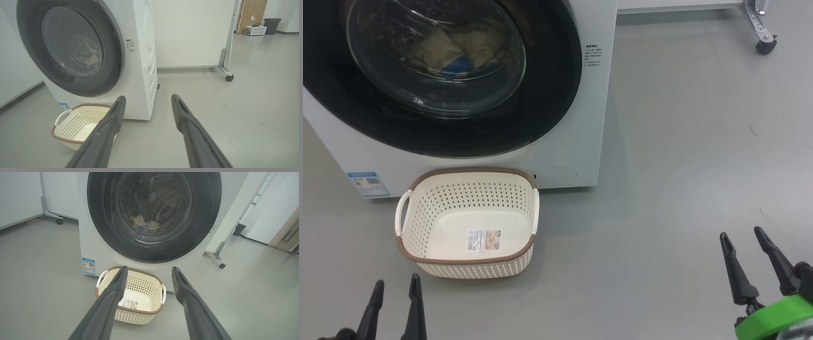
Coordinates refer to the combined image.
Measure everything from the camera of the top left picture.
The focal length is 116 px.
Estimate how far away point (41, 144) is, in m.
0.63
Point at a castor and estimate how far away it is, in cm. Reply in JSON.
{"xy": [229, 77], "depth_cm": 96.4}
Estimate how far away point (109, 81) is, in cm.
50.7
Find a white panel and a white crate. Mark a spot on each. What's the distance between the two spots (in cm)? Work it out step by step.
White panel: at (191, 35), depth ≈ 99.3 cm
White crate: at (254, 30), depth ≈ 230.6 cm
Difference across the image ≈ 190.2 cm
Depth difference = 230.6 - 99.3 = 131.3 cm
Straight-line distance = √(difference across the image² + depth difference²) = √(190.2² + 131.3²) = 231.1 cm
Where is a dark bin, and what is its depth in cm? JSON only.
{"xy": [272, 23], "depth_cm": 230.3}
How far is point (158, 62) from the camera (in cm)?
115.4
